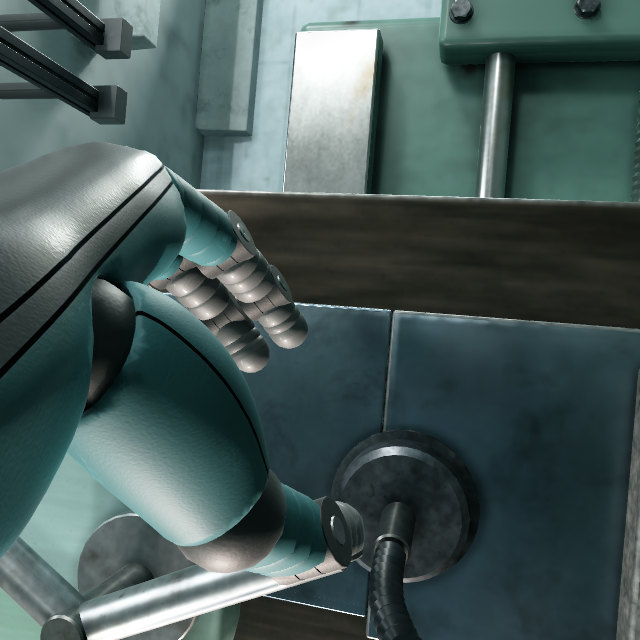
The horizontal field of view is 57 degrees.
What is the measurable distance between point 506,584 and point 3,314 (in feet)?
1.120

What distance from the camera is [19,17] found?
1.166 meters

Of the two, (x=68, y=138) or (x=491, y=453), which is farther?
(x=68, y=138)

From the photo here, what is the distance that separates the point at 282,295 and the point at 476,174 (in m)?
0.440

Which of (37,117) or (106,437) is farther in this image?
(37,117)

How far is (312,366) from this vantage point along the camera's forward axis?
366mm

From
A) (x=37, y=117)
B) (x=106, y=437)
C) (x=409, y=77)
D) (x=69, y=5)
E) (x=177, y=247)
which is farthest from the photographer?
(x=37, y=117)

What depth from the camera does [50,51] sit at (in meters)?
2.304

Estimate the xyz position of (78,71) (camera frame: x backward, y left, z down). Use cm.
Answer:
(-247.1, 101.9, -104.9)

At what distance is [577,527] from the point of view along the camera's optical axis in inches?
12.90

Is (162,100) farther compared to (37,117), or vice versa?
(162,100)

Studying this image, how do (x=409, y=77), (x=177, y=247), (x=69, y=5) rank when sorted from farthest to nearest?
(x=69, y=5)
(x=409, y=77)
(x=177, y=247)

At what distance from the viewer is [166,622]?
0.870 ft

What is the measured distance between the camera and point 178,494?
95mm

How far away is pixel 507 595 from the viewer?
33.6cm

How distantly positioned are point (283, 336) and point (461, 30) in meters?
0.472

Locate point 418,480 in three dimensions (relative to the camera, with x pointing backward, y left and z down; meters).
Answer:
(-0.323, -0.054, 0.089)

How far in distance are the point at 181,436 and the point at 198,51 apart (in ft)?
12.530

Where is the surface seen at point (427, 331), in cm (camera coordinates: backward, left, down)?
(-35.0, -6.4, 0.7)

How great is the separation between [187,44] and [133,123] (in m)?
0.774

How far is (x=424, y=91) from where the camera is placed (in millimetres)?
609

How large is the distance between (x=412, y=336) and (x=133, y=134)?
288.3 cm

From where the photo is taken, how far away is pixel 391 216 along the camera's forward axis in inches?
15.73
